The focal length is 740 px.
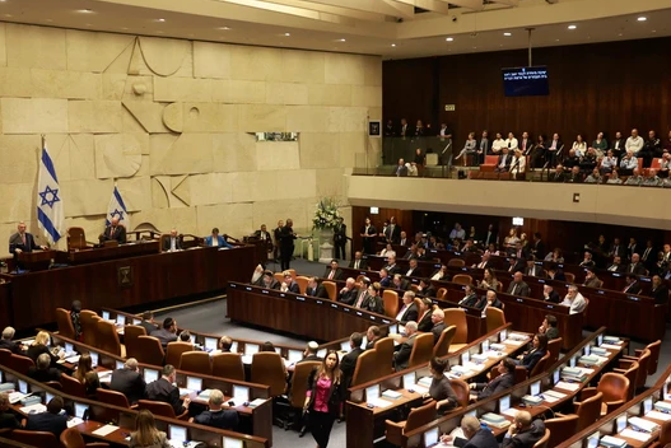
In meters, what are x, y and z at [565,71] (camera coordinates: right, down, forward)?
(6.17, -4.07, 20.12)

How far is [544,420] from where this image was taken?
309 inches

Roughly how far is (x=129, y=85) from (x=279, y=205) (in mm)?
5548

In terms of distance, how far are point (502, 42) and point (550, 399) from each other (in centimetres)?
1285

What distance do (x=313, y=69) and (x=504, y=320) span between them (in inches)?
452

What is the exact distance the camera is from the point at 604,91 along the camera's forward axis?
19.5 meters

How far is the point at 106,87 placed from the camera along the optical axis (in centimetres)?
1707

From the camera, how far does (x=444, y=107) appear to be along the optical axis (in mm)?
22707

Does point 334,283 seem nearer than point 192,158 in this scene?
Yes

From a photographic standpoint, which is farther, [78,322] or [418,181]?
[418,181]

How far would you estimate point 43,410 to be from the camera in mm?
8006

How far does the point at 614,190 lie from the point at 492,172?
3.13 metres

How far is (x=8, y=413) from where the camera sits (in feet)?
23.4

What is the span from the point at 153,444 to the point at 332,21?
12.5 metres

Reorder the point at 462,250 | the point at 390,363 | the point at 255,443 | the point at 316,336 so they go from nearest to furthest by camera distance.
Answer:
the point at 255,443, the point at 390,363, the point at 316,336, the point at 462,250

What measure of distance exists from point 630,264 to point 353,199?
8.04m

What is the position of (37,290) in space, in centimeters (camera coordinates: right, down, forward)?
(-538, 121, 1320)

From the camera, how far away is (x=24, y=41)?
51.3ft

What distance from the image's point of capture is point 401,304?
1316 centimetres

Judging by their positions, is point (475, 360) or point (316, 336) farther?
point (316, 336)

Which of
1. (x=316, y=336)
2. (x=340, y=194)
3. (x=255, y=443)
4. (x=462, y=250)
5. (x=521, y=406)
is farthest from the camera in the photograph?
(x=340, y=194)

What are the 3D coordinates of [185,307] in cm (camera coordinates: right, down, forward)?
(-326, 181, 1590)

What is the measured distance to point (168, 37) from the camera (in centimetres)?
1804
